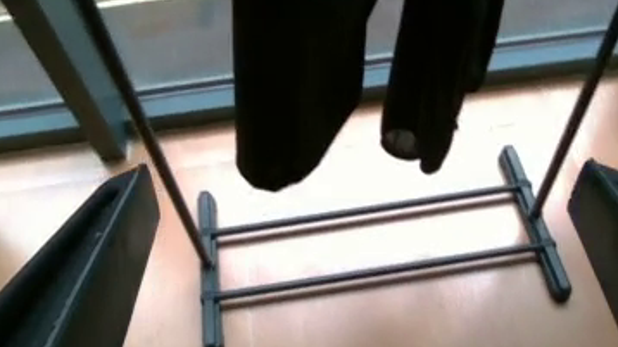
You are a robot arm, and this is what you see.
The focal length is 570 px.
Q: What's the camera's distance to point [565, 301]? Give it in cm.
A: around 112.8 cm
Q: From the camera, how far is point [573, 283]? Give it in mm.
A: around 1148 mm
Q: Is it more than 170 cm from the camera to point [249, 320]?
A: no
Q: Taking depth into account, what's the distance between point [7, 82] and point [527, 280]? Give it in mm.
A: around 1353 mm
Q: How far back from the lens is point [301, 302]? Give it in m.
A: around 1.190 m
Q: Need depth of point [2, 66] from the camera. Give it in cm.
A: around 142.1 cm
